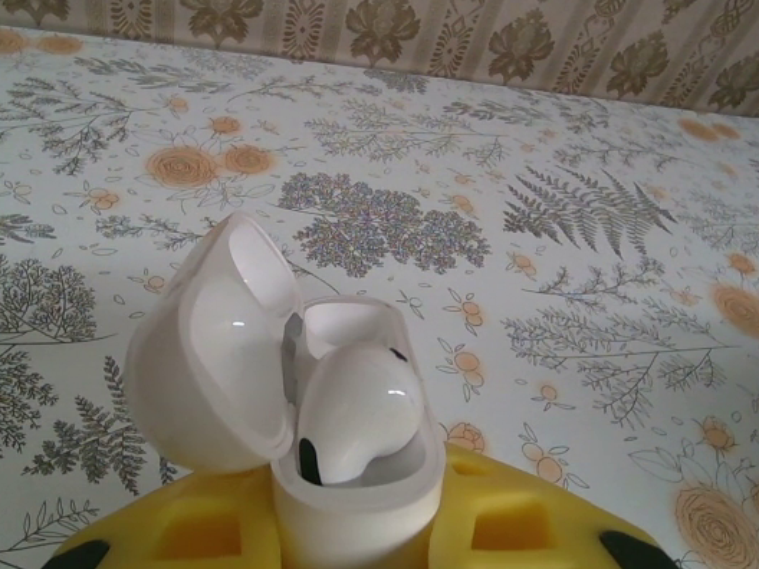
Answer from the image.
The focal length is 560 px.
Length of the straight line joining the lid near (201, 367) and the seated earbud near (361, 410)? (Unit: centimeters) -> About 1.9 cm.
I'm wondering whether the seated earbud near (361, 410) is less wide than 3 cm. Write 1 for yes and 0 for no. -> 1
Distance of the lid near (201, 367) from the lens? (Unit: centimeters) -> About 6.2 cm.
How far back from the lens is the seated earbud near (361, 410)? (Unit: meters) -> About 0.065 m.
